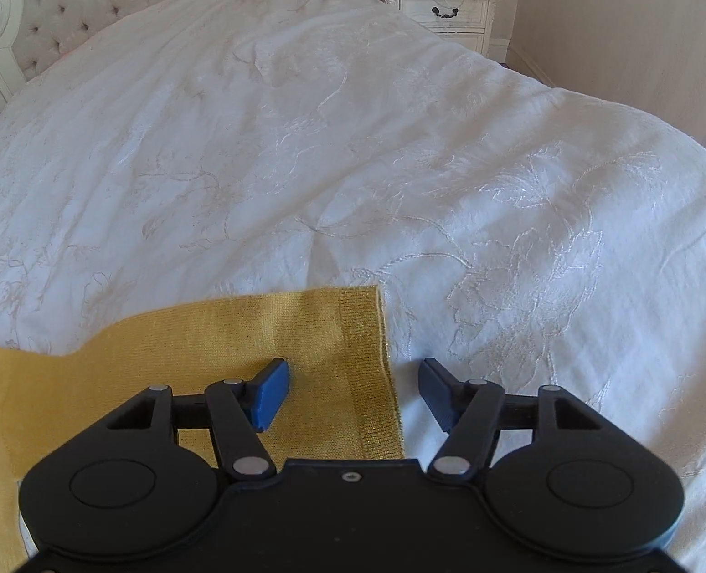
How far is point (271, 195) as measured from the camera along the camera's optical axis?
0.27 m

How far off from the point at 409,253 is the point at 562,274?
7.1cm

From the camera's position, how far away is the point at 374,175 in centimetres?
22.3

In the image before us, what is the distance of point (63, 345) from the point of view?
9.63 inches

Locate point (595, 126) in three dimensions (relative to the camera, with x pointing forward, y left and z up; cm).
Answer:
(18.9, -18.4, 12.2)

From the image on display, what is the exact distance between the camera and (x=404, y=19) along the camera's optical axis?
466 millimetres

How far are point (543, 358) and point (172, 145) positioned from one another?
439 mm

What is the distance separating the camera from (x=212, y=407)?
0.255 ft

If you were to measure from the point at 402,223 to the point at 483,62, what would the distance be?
339mm

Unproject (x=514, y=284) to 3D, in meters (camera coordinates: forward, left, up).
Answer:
(0.135, -0.069, 0.001)

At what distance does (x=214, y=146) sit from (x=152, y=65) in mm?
479

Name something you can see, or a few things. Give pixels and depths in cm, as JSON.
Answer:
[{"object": "bedspread", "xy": [394, 171], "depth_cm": 22.2}, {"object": "white dresser", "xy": [449, 12], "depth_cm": 99.3}]

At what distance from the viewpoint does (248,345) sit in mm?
147

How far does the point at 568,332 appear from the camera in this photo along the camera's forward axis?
0.411 ft

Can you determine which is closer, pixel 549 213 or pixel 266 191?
pixel 549 213

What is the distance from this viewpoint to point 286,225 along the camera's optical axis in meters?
0.19

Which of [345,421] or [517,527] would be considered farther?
[345,421]

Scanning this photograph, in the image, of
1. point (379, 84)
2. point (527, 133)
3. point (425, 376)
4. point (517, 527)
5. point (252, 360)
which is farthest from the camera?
point (379, 84)
